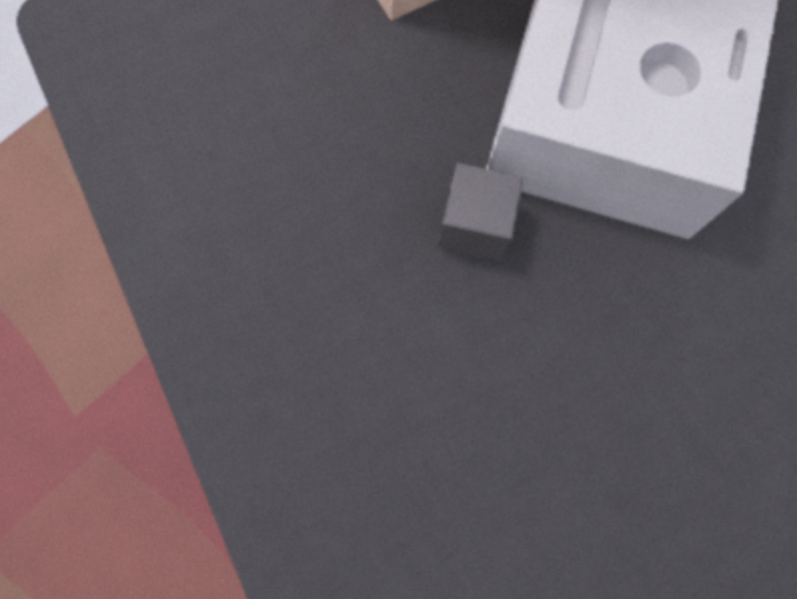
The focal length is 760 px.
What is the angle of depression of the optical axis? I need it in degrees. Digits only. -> 74
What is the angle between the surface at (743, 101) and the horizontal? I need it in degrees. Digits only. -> 0
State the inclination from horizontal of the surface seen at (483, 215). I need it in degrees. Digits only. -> 0
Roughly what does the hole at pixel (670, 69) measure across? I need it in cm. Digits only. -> 2.2
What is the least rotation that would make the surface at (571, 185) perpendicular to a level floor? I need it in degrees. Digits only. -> 0
